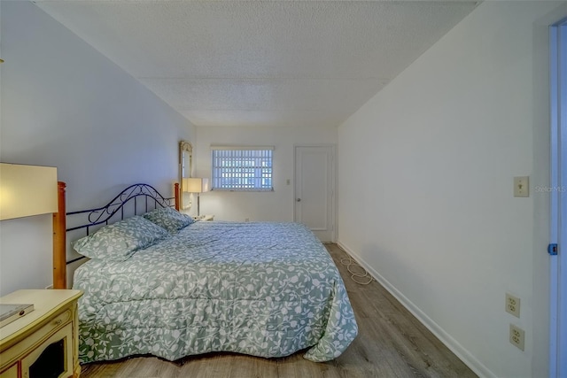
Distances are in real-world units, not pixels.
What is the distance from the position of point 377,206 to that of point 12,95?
340cm

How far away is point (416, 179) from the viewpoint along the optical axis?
6.89ft

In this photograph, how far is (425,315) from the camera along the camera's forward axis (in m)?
1.93

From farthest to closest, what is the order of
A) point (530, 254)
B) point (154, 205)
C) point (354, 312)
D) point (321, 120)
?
point (321, 120)
point (154, 205)
point (354, 312)
point (530, 254)

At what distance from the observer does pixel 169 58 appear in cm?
209

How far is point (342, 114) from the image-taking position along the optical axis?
3748mm

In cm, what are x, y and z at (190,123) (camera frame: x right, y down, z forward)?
(-180, -127, 419)

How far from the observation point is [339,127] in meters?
4.44

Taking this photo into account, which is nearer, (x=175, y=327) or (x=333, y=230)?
(x=175, y=327)

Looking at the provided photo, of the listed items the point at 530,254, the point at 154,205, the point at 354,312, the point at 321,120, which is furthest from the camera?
the point at 321,120

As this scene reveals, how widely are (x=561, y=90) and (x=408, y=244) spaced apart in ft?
5.07

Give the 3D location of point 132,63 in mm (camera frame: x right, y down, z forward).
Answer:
(-1515, -1262, 2168)

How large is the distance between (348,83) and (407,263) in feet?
6.95

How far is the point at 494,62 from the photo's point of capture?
1.36 m

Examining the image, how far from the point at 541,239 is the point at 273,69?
7.83ft

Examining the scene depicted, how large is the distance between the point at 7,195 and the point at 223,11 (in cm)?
165

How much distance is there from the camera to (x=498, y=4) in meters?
1.34

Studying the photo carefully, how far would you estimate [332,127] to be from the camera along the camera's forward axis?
4551mm

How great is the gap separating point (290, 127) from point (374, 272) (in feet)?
10.2

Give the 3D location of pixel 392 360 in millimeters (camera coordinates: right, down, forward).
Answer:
(793, 1246, 1566)

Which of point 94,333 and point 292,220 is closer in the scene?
point 94,333

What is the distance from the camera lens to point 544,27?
1120 millimetres

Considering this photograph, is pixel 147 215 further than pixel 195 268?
Yes
